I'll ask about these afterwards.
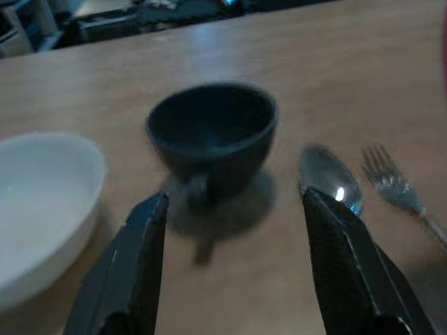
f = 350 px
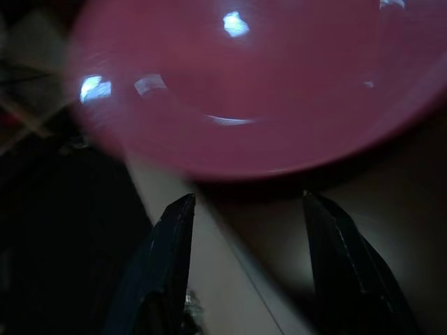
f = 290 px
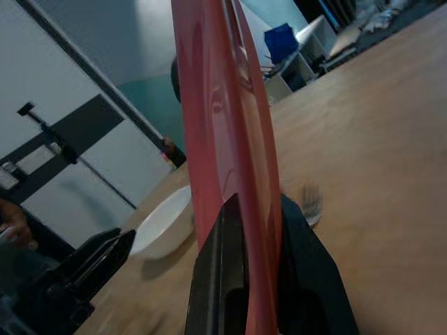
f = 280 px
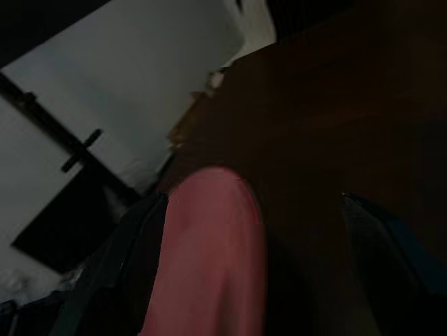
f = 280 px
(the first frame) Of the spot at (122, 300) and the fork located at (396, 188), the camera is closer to the spot at (122, 300).
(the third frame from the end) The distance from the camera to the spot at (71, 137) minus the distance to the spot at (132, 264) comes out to 37.2 inches.
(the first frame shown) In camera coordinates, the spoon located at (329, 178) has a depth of 10.2 inches.
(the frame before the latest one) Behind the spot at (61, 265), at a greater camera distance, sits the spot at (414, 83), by 3.3 inches.
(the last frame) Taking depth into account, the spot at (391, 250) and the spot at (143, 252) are 2.7 inches apart.
